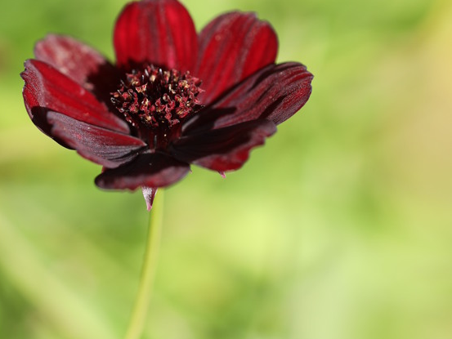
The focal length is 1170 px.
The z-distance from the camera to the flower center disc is 167mm.
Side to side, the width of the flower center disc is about 13mm.
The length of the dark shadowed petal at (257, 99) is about 20mm.
